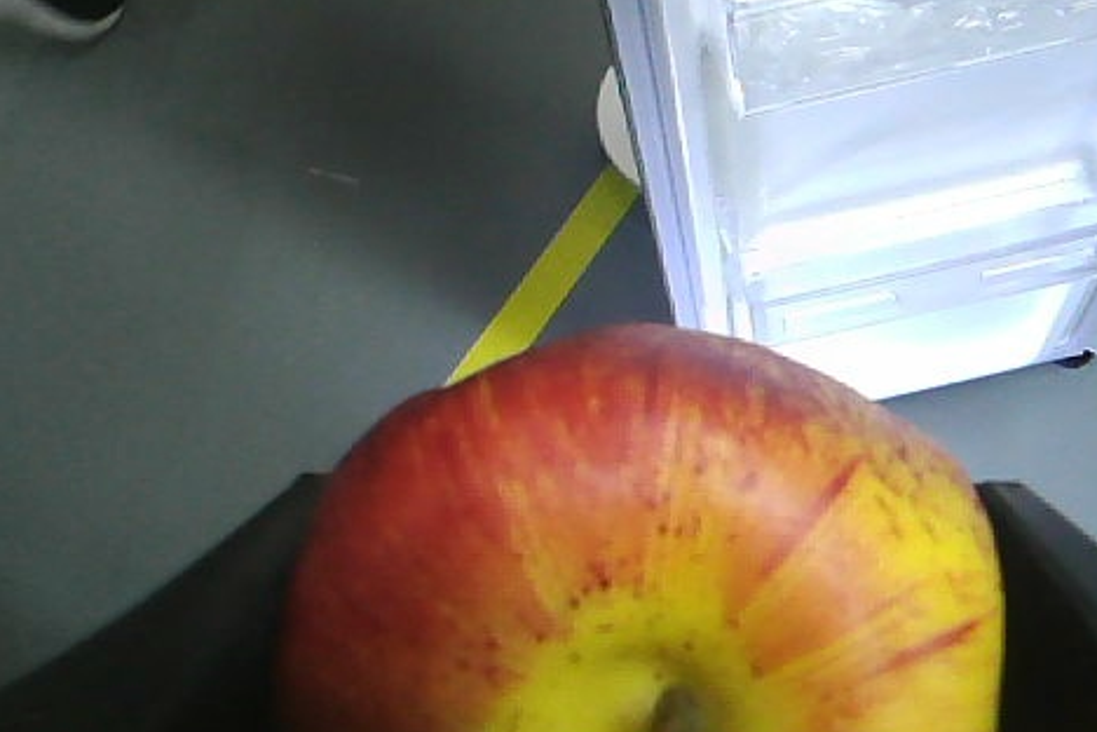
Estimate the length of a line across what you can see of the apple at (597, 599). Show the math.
Real size ≈ 5.9 cm
Opposite edges: (289, 599), (999, 599)
Size in pixels = 999 - 289 = 710 px
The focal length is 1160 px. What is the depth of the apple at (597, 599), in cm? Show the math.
Depth = focal length × real size / size in pixels = 1160 × 5.9 / 710 = 9.6 cm
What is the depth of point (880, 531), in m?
0.095
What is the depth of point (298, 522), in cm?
10.4
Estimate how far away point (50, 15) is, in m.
1.473
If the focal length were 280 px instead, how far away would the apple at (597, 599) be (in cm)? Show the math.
Depth = focal length × real size / size in pixels = 280 × 5.9 / 710 = 2.3 cm
